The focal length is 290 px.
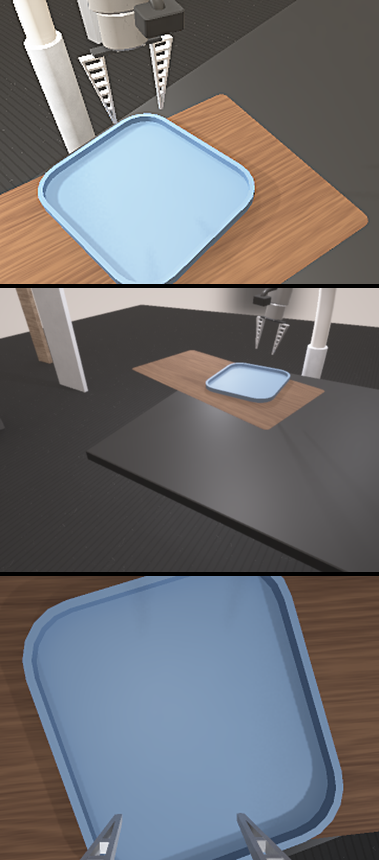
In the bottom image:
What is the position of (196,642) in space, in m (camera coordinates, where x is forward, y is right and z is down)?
(0.278, 0.006, -0.074)

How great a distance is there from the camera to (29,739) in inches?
10.34

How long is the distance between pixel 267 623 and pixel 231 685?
7.1cm

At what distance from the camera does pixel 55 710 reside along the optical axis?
26.2 cm

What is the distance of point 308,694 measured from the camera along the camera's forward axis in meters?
0.30

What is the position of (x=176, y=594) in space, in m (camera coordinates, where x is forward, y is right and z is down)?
(0.270, -0.012, -0.119)

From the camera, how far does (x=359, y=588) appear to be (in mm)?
305

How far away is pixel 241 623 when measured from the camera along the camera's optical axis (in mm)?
284

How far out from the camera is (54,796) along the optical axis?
272mm

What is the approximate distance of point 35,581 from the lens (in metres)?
0.25

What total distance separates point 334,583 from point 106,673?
0.808 feet

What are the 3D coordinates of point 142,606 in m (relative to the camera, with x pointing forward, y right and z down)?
(0.266, -0.045, -0.106)

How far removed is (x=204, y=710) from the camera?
11.28 inches

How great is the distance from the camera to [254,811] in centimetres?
30.6
